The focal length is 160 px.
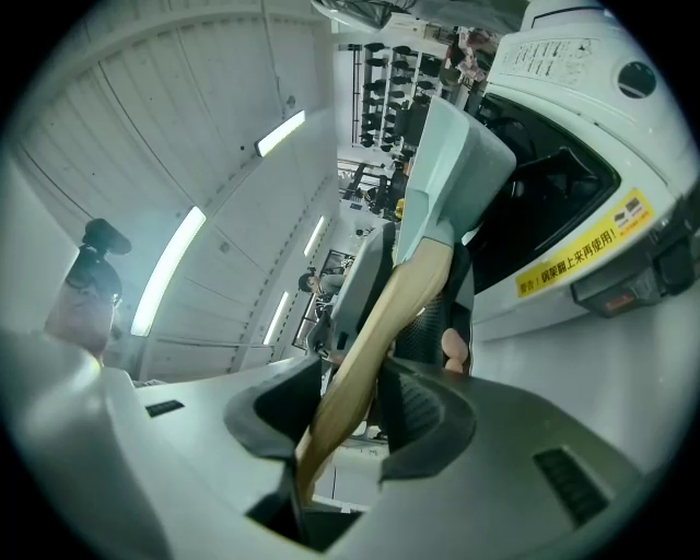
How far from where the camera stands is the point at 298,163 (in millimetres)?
2680

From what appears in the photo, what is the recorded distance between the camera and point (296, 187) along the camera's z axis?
298.8 centimetres

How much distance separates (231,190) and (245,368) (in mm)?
3189

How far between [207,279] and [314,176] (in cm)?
308.4

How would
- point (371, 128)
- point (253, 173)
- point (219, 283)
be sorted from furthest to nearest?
point (371, 128) > point (219, 283) > point (253, 173)

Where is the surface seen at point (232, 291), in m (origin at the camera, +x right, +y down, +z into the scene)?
(-1.778, 0.203, 2.209)

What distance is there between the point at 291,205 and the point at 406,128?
2464mm

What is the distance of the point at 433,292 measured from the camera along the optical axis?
8.7 cm

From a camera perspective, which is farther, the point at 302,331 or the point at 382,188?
the point at 302,331

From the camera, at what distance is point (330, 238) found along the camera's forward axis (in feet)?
14.338

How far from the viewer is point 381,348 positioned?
80 mm

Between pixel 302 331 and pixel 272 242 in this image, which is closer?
pixel 272 242

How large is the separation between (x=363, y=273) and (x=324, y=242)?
4.359 meters

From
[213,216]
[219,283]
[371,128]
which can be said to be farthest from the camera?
[371,128]

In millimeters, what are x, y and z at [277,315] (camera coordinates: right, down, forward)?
(-1475, 764, 3181)

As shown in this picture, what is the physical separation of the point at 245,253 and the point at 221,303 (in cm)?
83.2

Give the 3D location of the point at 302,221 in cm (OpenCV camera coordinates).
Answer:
(-109.8, -132.3, 367.1)

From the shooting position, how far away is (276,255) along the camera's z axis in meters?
3.162

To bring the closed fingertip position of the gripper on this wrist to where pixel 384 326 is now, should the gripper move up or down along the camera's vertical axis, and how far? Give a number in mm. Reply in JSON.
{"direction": "up", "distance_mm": 28}

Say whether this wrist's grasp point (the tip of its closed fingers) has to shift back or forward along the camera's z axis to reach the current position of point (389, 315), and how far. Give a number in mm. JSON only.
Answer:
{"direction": "back", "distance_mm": 23}

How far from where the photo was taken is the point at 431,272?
0.289ft

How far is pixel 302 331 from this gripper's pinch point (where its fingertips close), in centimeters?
448.8

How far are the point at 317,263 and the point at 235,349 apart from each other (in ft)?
8.880

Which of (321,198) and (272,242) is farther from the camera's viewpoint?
(321,198)

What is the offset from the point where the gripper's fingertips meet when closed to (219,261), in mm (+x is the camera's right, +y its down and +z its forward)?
(-1690, -265, 1724)

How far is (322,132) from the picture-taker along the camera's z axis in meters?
2.919

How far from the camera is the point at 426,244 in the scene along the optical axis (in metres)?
0.092
